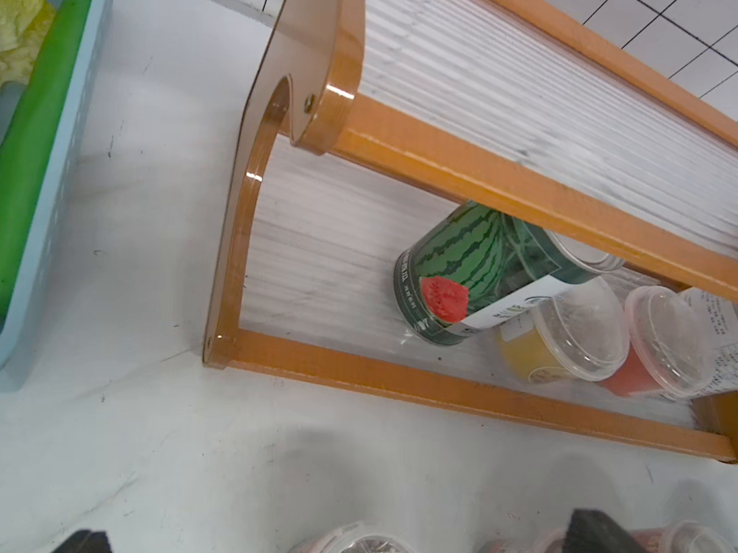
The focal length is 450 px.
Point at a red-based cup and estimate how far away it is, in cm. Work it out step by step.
Position in the image: (658, 343)
Edge pixels: (653, 395), (681, 296)
Apparent size = sqrt((681 - 653)^2 + (395 - 296)^2) = 103 px
Real size ≈ 8.1 cm
Depth = focal length * real size / apparent size = 450 * 8.1 / 103 = 35.4 cm
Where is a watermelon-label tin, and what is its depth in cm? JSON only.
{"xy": [477, 274], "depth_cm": 25.2}
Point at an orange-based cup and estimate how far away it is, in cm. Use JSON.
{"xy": [561, 329], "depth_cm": 29.0}
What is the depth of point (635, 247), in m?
0.200
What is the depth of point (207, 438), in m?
0.247
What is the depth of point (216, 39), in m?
0.355
